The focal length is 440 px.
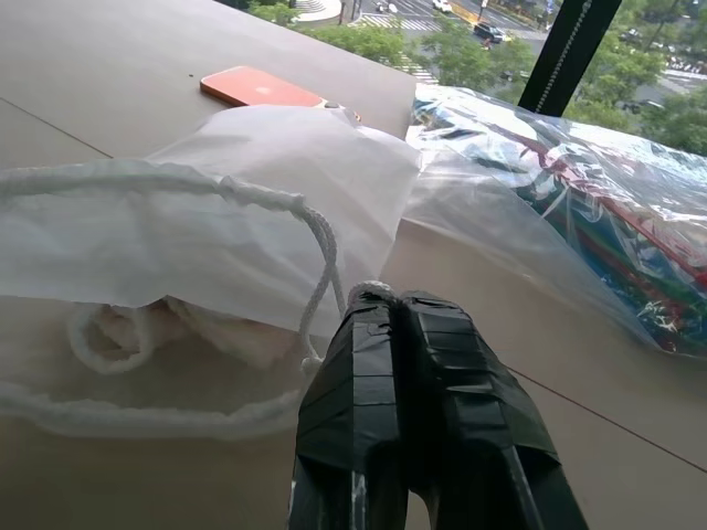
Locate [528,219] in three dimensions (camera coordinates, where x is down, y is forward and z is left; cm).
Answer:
(-3.3, 31.8, -13.3)

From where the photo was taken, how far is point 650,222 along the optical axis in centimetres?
30.2

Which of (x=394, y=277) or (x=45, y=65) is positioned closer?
(x=394, y=277)

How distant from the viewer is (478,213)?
323 mm

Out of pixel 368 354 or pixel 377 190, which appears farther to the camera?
pixel 377 190

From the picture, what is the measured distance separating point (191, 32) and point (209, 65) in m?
0.11

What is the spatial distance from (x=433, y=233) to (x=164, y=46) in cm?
38.7

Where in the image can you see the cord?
(328,245)

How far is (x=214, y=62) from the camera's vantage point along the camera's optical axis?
485 millimetres

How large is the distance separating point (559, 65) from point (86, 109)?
2.267 ft

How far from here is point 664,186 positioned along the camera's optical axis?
347 mm

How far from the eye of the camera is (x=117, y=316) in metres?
0.17

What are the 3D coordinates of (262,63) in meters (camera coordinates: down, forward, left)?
(-0.240, 0.517, 0.102)

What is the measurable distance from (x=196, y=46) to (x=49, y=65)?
0.563 ft

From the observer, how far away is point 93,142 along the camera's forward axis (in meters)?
0.31

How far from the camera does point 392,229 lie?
0.714 ft

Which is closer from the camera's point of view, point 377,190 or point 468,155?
point 377,190

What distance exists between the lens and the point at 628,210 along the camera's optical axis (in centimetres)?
30.7
